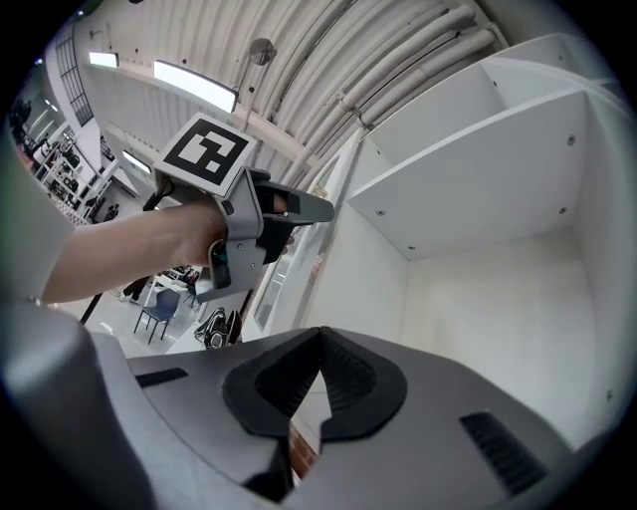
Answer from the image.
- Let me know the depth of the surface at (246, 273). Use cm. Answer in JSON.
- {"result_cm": 13}
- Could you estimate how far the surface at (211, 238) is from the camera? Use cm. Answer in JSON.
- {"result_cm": 12}
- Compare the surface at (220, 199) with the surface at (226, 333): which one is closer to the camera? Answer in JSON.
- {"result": "surface at (220, 199)"}
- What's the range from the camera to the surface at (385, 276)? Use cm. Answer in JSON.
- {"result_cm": 29}
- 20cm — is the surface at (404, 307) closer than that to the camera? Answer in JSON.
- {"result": false}
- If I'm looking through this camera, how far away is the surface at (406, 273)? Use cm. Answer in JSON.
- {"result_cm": 34}
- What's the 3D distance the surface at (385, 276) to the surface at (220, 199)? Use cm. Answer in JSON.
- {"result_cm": 29}
